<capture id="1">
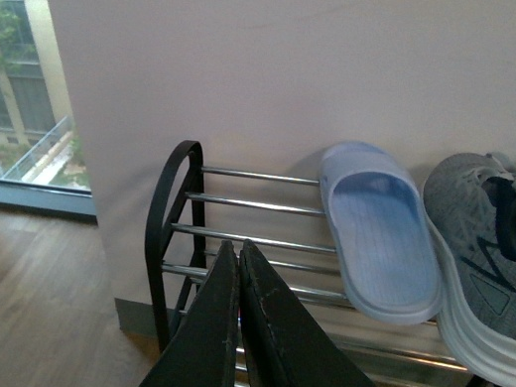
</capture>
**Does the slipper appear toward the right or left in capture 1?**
right

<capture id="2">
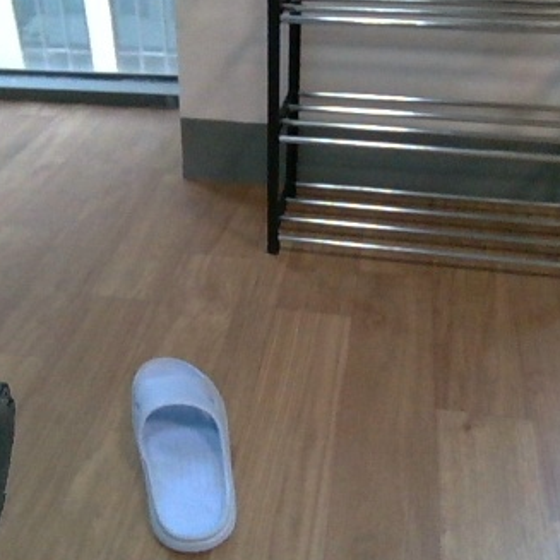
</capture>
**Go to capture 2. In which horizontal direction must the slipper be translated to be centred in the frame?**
right

